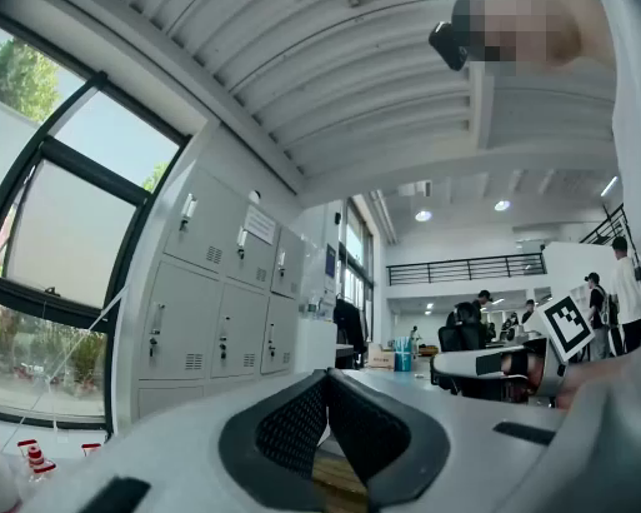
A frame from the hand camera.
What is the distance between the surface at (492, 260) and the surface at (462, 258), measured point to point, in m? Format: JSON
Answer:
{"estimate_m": 1.018}
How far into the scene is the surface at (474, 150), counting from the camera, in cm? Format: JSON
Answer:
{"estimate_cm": 132.7}
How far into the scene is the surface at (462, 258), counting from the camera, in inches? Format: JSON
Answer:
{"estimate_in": 208.5}
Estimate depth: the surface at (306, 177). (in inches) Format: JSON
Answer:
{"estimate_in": 86.4}
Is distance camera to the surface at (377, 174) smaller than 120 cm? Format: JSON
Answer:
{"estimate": false}
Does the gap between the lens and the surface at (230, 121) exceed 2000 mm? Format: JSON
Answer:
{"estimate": false}
